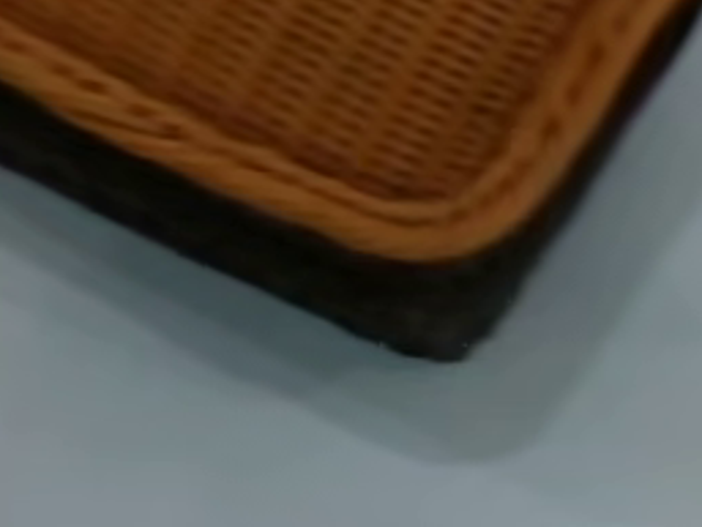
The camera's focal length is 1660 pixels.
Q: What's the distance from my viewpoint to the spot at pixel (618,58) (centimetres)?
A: 43.8 cm
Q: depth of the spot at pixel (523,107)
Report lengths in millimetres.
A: 536 mm
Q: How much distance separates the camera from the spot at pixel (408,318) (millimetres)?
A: 483 mm
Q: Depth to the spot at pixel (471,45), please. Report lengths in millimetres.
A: 552 mm
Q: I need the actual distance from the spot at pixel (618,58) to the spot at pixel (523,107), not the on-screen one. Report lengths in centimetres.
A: 9.9 cm
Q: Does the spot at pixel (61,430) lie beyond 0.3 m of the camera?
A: yes
